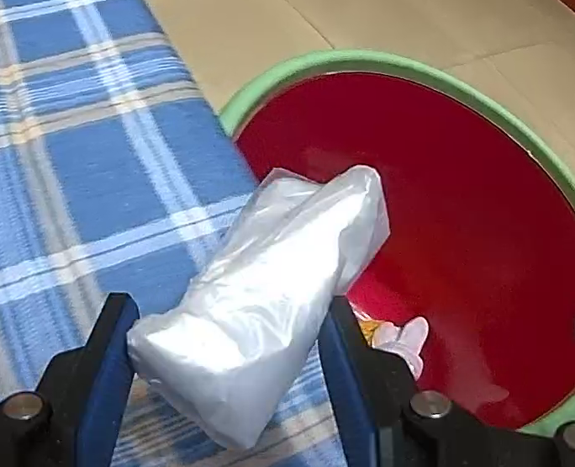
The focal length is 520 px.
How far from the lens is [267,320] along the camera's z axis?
10.1cm

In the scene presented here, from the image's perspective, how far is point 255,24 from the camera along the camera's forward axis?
3.841ft

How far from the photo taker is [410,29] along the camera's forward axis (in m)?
1.343

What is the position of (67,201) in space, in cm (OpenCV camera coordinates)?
(-8.1, -1.1, 17.9)

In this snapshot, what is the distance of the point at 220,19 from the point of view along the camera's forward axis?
1.153m

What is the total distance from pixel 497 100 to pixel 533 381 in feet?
3.812

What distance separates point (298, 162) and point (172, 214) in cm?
15.2

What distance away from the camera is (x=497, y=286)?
1.185ft

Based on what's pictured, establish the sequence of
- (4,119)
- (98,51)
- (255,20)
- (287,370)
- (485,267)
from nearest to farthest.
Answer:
1. (287,370)
2. (4,119)
3. (98,51)
4. (485,267)
5. (255,20)

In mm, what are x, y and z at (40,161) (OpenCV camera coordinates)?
(-96, -27, 184)

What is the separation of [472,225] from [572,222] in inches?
3.52

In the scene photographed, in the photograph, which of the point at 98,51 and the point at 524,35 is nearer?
the point at 98,51

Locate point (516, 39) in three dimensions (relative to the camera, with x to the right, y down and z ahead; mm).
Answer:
(773, -611, 1506)

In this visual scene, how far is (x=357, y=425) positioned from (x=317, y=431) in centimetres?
8.5

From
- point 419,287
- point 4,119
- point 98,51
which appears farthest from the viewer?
point 419,287

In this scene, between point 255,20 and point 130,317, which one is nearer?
point 130,317

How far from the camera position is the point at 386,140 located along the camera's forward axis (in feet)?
1.128

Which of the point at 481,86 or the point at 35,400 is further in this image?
the point at 481,86

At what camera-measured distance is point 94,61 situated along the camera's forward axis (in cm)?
21.8

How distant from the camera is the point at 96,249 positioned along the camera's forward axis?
17.3cm

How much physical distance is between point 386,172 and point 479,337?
5.86 inches

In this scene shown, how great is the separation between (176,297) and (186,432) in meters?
0.046

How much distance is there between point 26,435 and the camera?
6.7 cm
